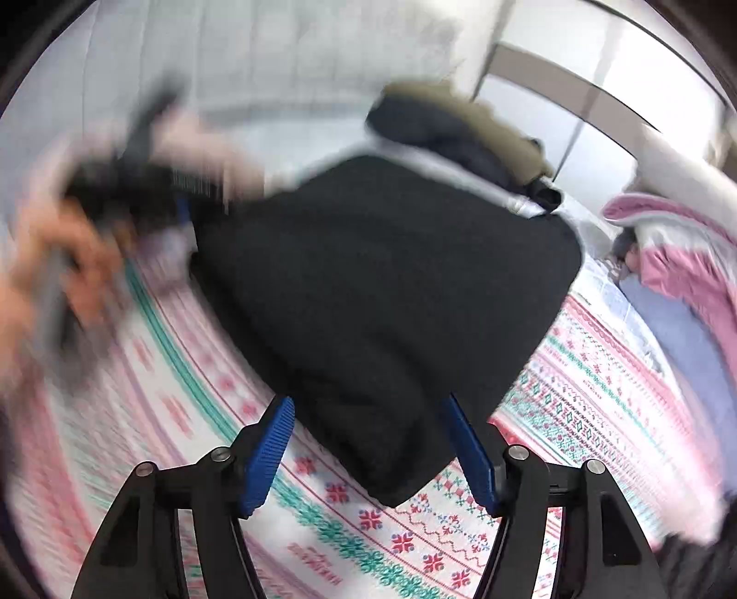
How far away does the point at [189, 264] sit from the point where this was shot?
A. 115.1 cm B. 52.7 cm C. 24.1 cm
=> C.
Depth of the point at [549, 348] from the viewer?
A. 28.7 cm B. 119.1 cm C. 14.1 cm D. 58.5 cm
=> A.
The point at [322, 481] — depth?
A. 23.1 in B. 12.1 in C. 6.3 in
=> C.
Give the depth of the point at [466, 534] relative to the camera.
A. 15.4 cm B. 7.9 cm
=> A.
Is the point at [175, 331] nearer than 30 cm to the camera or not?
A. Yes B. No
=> A.
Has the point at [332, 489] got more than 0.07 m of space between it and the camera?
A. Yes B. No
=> A.
